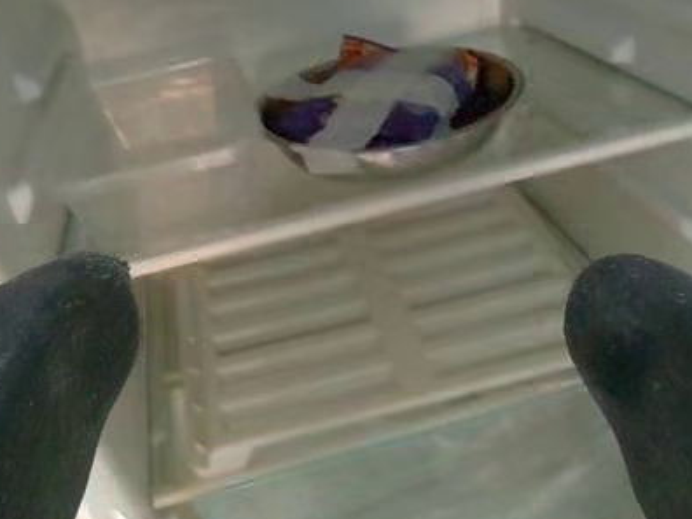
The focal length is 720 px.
The camera sees point [191, 158] at a depth of three hundred sixty-six millimetres.
Looking through the camera, point [315, 367] is about five hundred thirteen millimetres away.
Point [381, 250] sits six hundred twelve millimetres from the camera.
By my estimate, point [483, 463] is five hundred thirty-nine millimetres from the camera.
In this image, the depth of point [572, 210] is roughly six hundred nine millimetres.
Between point [392, 500] and point [663, 276], the one that comes first in depth is point [663, 276].
The 3D distance between point [315, 367] and point [381, 250] comes to one hundred forty-one millimetres.
